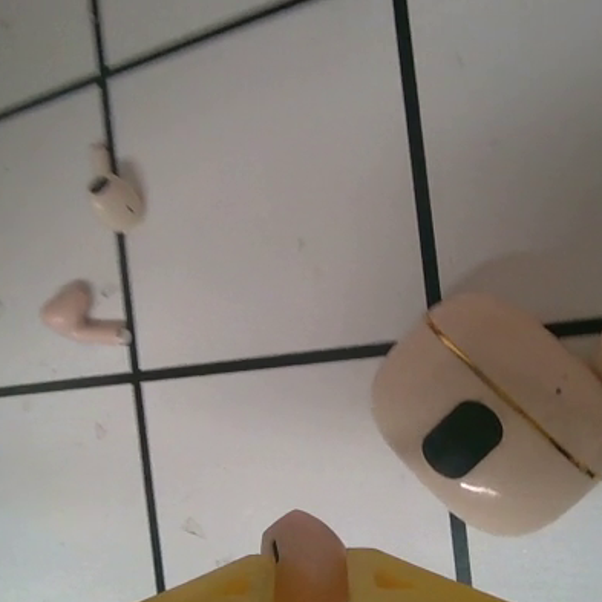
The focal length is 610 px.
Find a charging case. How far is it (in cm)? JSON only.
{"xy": [506, 426], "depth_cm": 12.9}
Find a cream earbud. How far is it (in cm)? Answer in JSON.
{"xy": [68, 311], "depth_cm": 20.4}
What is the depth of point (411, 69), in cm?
15.7
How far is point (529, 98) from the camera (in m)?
0.145
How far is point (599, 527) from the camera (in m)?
0.144
